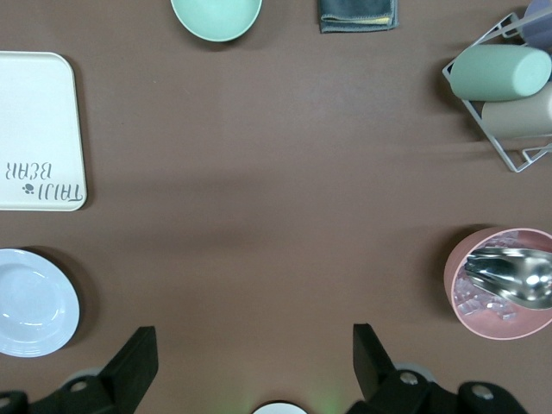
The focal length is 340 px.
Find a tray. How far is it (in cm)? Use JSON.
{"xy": [40, 147], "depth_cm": 57.8}
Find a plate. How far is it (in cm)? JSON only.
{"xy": [39, 302], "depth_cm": 63.8}
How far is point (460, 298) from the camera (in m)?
0.580
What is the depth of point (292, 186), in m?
0.588
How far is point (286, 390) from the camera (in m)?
0.680
